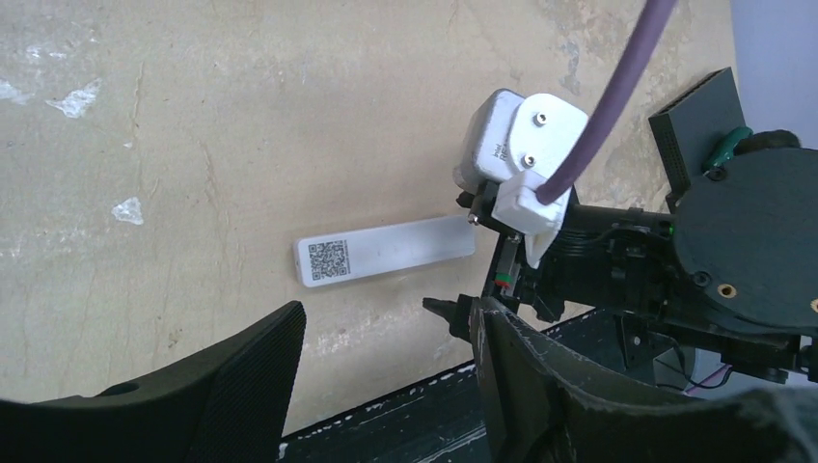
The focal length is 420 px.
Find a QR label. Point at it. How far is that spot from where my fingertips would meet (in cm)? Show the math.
Where the fingertips would meet: pixel (393, 303), depth: about 14.8 cm
QR label: pixel (328, 253), depth: about 29.6 cm
Ahead = object depth - fingertip depth = 29.6 - 14.8 = 14.8 cm
Right of the fingertips: about -5.4 cm
Down from the fingertips: about -1.1 cm
Total distance = sqrt(ahead^2 + right^2 + down^2) = sqrt(14.8^2 + (-5.4)^2 + (-1.1)^2) = 15.8 cm
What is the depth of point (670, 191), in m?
0.52
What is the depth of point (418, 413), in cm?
35.3
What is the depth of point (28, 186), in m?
0.24
